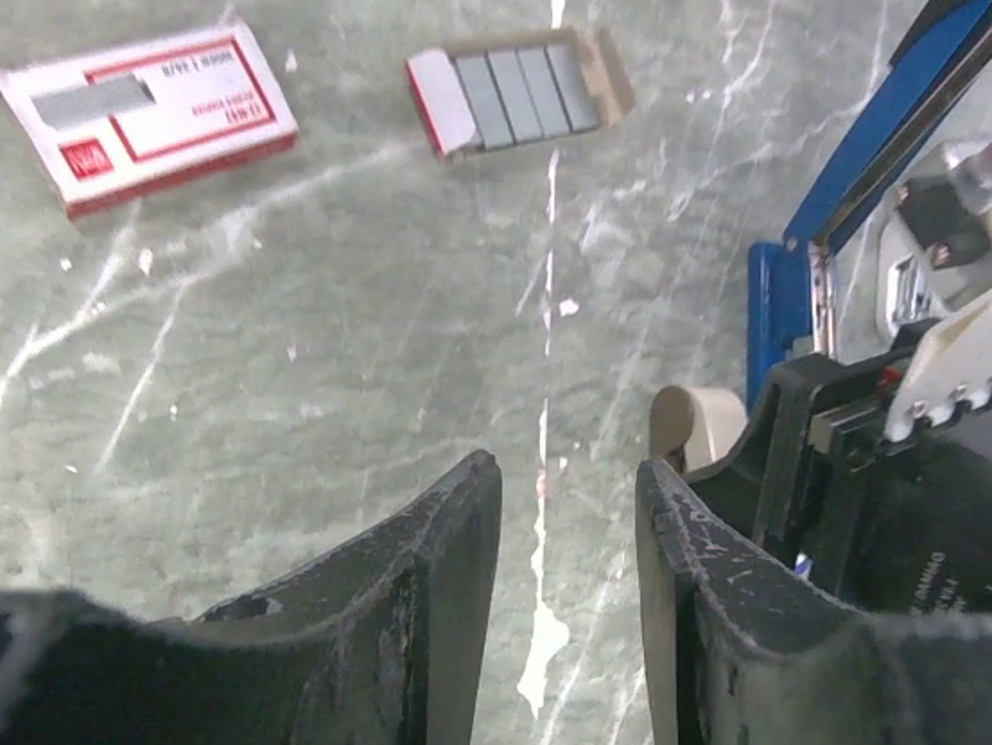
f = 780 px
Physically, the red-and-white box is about 67 millimetres in length.
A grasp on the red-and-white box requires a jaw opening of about 40 millimetres.
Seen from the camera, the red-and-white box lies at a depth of 218 millimetres.
